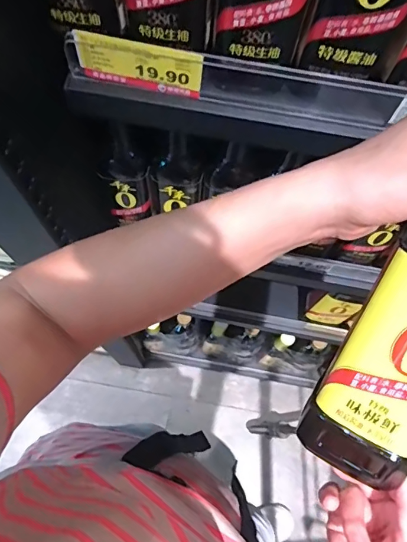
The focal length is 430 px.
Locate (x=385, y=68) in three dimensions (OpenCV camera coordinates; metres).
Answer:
(0.129, -0.143, 0.313)

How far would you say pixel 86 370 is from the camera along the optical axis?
1.348m

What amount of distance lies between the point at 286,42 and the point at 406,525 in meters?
0.349

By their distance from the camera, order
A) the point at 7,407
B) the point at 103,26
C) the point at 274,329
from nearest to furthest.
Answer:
the point at 7,407 → the point at 103,26 → the point at 274,329

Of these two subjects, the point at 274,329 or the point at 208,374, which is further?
the point at 208,374

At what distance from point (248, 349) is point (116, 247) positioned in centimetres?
86.8

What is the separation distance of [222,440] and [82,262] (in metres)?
1.157

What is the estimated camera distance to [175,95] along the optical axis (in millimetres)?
345

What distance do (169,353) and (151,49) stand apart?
39.17 inches

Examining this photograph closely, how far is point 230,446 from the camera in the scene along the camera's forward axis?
1.291 m

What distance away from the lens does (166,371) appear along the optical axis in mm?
1376

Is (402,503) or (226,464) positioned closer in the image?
(402,503)

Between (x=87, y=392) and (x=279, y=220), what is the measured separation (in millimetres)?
1221

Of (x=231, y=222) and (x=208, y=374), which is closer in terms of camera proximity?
(x=231, y=222)

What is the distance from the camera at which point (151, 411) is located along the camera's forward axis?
1.316 metres

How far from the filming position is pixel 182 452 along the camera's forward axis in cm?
48.0

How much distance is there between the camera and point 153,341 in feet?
3.751

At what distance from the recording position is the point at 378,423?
0.287m

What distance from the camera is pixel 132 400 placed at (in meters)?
1.330

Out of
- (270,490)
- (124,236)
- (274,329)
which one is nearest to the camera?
(124,236)

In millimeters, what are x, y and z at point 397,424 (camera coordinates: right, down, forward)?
(129, 103, 282)

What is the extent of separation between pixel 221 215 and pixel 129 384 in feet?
3.912

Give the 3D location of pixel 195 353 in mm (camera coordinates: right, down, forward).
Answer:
(-24, 242, 1230)
